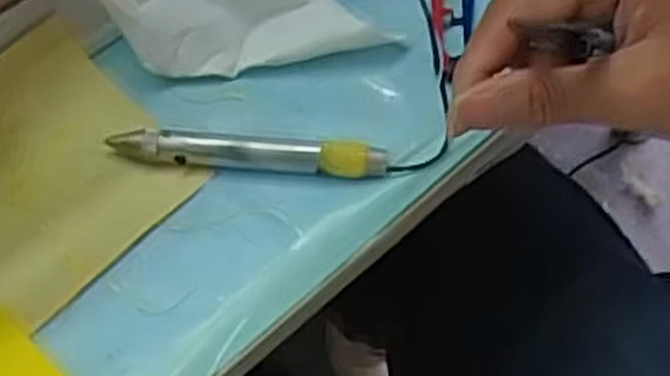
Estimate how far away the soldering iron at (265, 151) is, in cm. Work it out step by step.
Edge pixels: (105, 144), (388, 161)
Physical span across the line of sight ≈ 12.9 cm
Span in pixels = sqrt((388 - 105)^2 + (161 - 144)^2) = 284 px
Focal length ≈ 910 px
Depth = focal length * physical span / span in pixels = 910 * 12.9 / 284 = 41.3 cm
